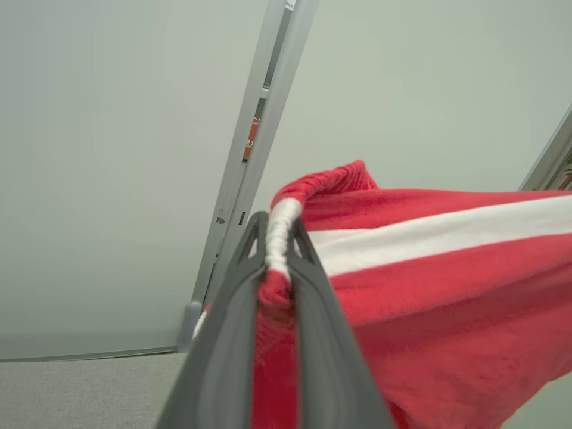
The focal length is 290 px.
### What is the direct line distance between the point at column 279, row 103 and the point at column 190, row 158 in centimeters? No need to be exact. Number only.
20

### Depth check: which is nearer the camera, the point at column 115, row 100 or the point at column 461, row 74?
point at column 115, row 100

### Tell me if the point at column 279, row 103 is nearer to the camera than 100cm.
yes

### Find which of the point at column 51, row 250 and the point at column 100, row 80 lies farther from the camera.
point at column 51, row 250

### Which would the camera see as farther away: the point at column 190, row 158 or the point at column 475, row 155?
point at column 475, row 155

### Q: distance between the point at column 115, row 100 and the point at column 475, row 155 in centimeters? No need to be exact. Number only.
84

